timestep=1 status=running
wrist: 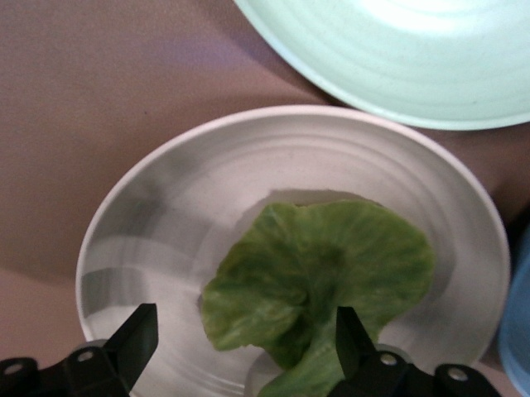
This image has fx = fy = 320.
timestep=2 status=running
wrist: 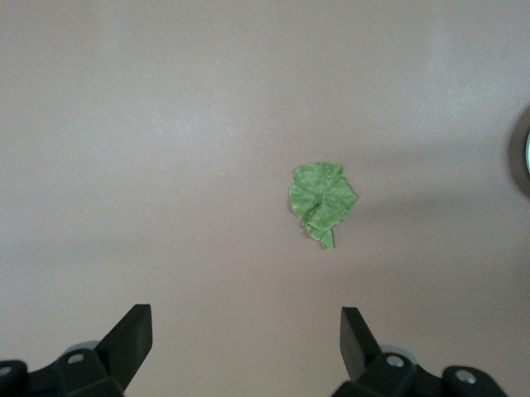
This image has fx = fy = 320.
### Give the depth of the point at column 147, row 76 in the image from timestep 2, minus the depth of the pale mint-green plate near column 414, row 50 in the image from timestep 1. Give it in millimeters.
403 millimeters

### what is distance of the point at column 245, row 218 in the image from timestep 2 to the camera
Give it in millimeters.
559 millimeters

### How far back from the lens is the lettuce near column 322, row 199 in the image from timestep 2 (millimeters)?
538 millimeters

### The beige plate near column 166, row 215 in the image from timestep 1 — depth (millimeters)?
148 millimeters

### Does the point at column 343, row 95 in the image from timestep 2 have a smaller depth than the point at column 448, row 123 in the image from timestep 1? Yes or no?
No

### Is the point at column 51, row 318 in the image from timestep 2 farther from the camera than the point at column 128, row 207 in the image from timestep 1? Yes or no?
Yes

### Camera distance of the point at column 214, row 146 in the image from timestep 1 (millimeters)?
126 millimeters

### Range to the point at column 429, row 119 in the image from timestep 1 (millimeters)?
113 millimeters

